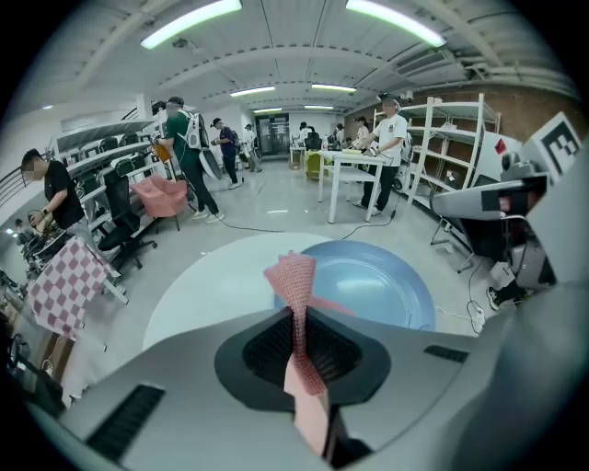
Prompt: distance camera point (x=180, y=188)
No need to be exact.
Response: about 174 centimeters

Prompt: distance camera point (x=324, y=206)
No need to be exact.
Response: about 206 centimeters

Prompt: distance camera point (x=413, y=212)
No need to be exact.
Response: about 197 centimeters

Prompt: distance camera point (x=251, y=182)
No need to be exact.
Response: about 329 centimeters

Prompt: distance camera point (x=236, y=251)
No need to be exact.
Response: about 33 centimeters

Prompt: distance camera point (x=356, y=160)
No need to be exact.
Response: about 123 centimeters

